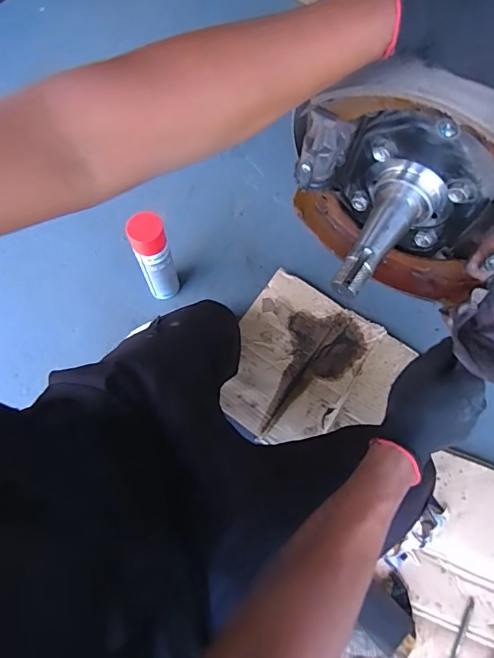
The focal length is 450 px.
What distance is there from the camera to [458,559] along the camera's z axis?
2.644 feet

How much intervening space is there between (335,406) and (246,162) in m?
0.603

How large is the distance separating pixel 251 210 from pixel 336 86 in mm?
741

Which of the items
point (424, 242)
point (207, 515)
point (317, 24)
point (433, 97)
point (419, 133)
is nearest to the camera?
point (317, 24)

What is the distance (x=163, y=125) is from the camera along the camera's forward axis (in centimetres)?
27.9

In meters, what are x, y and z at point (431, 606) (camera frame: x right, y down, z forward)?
(0.305, 0.451, 0.788)

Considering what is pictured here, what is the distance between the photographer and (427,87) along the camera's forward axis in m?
0.318

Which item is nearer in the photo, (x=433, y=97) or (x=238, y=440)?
(x=433, y=97)

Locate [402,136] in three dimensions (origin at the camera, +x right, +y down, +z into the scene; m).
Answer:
(0.140, -0.175, 0.391)

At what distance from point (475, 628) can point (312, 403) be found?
43.5 cm

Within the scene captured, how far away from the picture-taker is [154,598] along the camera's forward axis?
0.454m

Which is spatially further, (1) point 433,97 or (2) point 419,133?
(2) point 419,133

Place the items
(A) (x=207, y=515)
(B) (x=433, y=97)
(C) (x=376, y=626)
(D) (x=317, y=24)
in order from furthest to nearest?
1. (C) (x=376, y=626)
2. (A) (x=207, y=515)
3. (B) (x=433, y=97)
4. (D) (x=317, y=24)

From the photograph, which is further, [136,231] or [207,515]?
[136,231]

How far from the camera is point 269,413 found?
899 mm

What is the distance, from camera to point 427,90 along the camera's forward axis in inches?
12.46

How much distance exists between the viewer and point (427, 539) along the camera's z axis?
817 mm

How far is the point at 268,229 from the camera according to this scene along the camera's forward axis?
1.101 metres

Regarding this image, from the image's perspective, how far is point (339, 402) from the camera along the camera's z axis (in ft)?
2.904

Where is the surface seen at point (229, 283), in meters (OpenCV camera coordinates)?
(-0.041, -0.118, 1.082)

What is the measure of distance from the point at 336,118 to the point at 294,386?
592mm

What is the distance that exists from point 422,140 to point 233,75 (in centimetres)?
19.5

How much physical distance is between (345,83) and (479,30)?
0.320 ft
